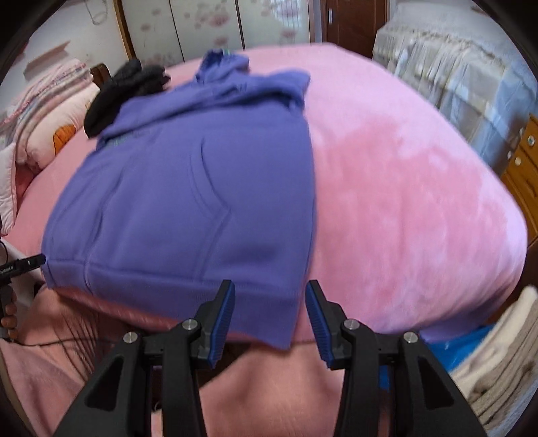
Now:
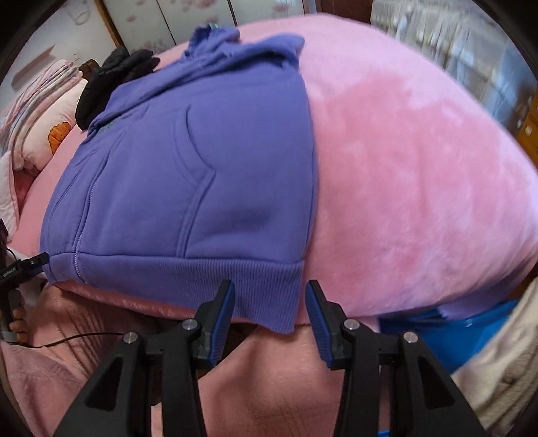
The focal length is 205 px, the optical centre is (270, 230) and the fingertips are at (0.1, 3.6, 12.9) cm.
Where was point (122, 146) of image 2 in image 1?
[137, 168]
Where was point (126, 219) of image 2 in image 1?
[143, 240]
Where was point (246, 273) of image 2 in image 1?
[254, 299]
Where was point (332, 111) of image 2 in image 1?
[332, 160]
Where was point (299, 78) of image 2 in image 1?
[304, 122]
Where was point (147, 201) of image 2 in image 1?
[165, 227]
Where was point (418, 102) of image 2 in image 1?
[408, 151]
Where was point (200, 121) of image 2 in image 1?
[214, 156]
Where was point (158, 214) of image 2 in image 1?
[176, 241]
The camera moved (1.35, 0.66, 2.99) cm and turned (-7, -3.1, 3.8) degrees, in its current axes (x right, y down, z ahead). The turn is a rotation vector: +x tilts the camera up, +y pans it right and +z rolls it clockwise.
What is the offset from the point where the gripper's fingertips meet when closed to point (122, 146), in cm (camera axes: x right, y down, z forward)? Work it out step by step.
Same point in image 1: (137, 168)
Lens distortion: too large to triangulate
Depth ≈ 20.5 cm
Right of the camera ≈ -19.8 cm
Down from the camera ≈ -11.2 cm
Offset = (right, down, depth) - fingertips = (-19.8, -11.2, 20.5) - (0.1, 3.6, 12.9) = (-19.9, -14.8, 7.6) cm
Between the fingers? no
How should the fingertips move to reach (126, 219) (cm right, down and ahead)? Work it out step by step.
Same point in image 1: (143, 240)
Lens distortion: too large to triangulate
Depth ≈ 14.9 cm
Right of the camera ≈ -12.7 cm
Down from the camera ≈ -1.0 cm
Offset = (right, down, depth) - fingertips = (-12.7, -1.0, 14.9) - (0.1, 3.6, 12.9) = (-12.8, -4.6, 2.0) cm
Between the fingers? no
